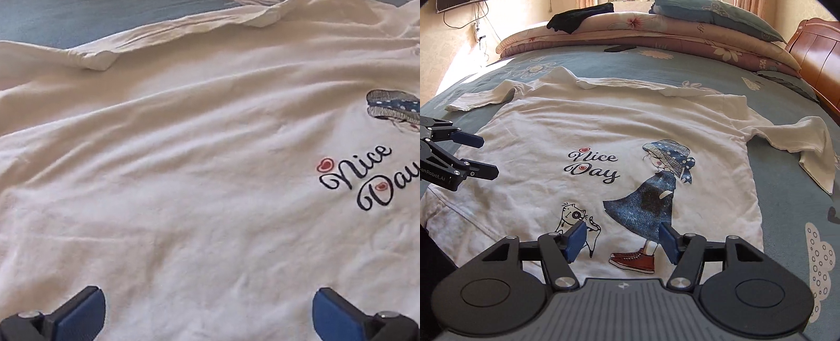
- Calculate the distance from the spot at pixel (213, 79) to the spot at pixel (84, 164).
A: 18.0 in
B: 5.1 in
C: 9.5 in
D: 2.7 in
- B: 5.1 in
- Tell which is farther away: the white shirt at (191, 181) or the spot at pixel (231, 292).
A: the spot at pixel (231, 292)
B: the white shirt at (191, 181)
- B: the white shirt at (191, 181)
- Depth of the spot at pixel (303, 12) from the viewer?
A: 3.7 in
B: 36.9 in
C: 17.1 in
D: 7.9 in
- C: 17.1 in
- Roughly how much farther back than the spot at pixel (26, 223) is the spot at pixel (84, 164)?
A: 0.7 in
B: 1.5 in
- B: 1.5 in
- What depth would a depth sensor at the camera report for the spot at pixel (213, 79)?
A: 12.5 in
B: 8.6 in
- A: 12.5 in
